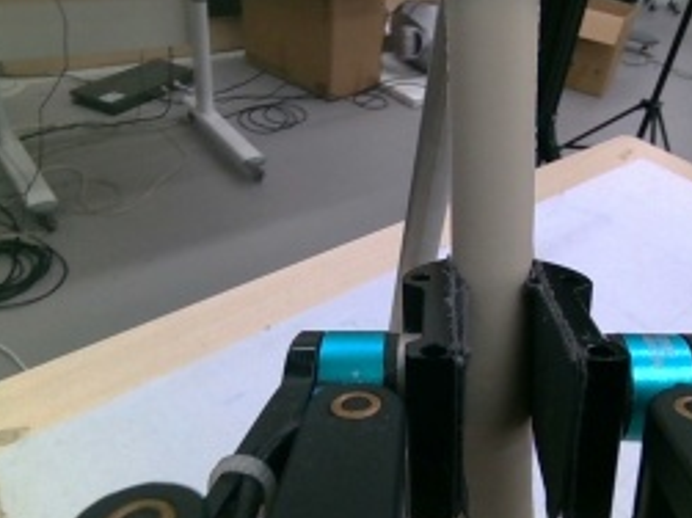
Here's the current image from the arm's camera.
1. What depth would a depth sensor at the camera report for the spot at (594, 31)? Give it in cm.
In this image, the depth of the spot at (594, 31) is roughly 263 cm.
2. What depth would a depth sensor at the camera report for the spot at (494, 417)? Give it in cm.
In this image, the depth of the spot at (494, 417) is roughly 9 cm.
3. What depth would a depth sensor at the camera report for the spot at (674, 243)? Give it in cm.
In this image, the depth of the spot at (674, 243) is roughly 62 cm.
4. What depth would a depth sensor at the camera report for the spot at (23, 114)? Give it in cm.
In this image, the depth of the spot at (23, 114) is roughly 214 cm.
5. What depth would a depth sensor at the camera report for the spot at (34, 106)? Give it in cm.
In this image, the depth of the spot at (34, 106) is roughly 220 cm.
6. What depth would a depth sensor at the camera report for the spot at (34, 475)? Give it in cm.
In this image, the depth of the spot at (34, 475) is roughly 37 cm.
